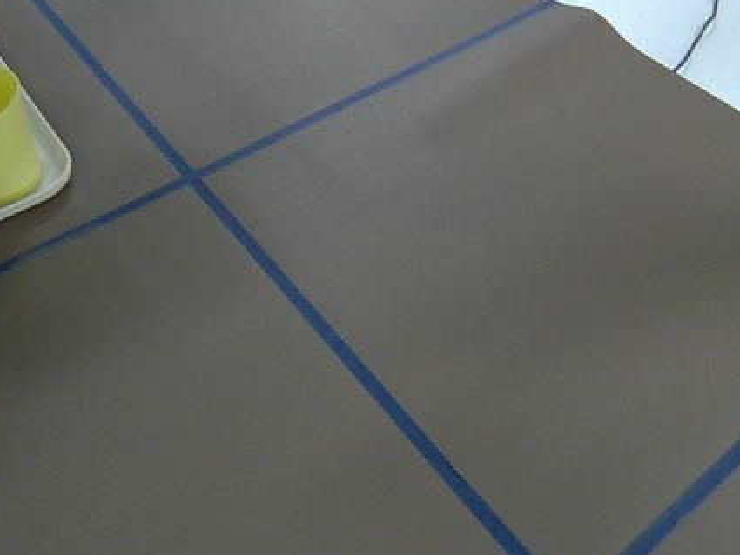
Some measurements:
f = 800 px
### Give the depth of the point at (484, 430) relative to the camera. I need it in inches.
19.0 inches

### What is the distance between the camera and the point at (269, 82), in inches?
27.4 inches

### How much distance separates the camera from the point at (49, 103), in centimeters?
67.8 centimeters

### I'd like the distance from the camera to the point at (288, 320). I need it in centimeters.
53.5 centimeters

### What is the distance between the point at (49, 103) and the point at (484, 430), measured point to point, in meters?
0.459 meters

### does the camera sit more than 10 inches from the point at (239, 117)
Yes

